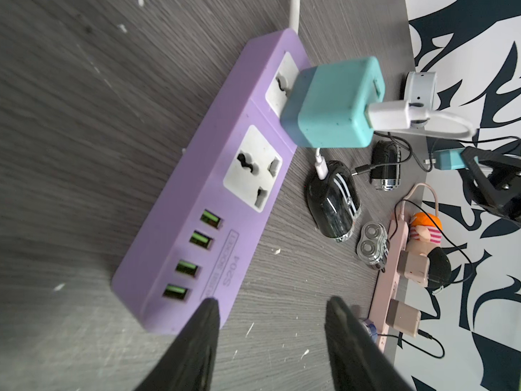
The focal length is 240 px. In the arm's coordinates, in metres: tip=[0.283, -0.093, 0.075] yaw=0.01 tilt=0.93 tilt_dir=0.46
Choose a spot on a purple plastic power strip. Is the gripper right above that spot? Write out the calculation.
Purple plastic power strip: pixel (194, 192)
Where the gripper would land: (221, 285)
Error right in the picture ≈ -0.010 m
Error up in the picture ≈ 0.043 m
Picture right, in the arm's axes = (cos(yaw), sin(yaw)) = (cos(0.01), sin(0.01)) = (1.000, 0.010)
Picture up, in the arm's axes = (-sin(yaw), cos(yaw)) = (-0.010, 1.000)
Move = error right * picture right + error up * picture up = -0.010 * (1.000, 0.010) + 0.043 * (-0.010, 1.000) = (-0.010, 0.043) m
Target = tip + move = (0.283, -0.093) + (-0.010, 0.043) = (0.273, -0.050) m
Length of the move = sqrt((-0.010)^2 + 0.043^2) = 0.044 m
Lined up (within 0.02 m)? 0.044 >= 0.02, so no
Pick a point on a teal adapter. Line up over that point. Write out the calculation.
Teal adapter: pixel (334, 91)
Where the gripper would land: (221, 285)
Error right in the picture ≈ 0.048 m
Error up in the picture ≈ 0.088 m
Picture right, in the arm's axes = (cos(yaw), sin(yaw)) = (cos(0.01), sin(0.01)) = (1.000, 0.010)
Picture up, in the arm's axes = (-sin(yaw), cos(yaw)) = (-0.010, 1.000)
Move = error right * picture right + error up * picture up = 0.048 * (1.000, 0.010) + 0.088 * (-0.010, 1.000) = (0.047, 0.088) m
Target = tip + move = (0.283, -0.093) + (0.047, 0.088) = (0.330, -0.005) m
Length of the move = sqrt(0.047^2 + 0.088^2) = 0.100 m
Lined up to begin with (within 0.02 m)? 0.100 >= 0.02, so no
